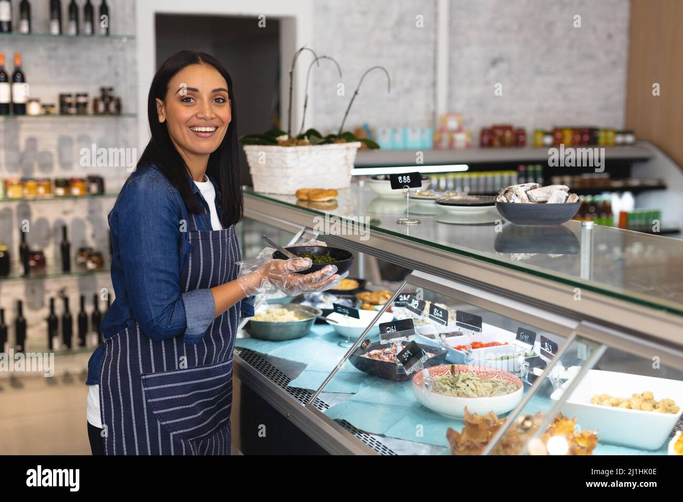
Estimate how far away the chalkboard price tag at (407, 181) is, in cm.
233.4
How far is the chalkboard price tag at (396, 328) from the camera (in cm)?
223.8
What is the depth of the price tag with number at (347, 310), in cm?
275.0
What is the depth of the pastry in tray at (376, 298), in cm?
323.8
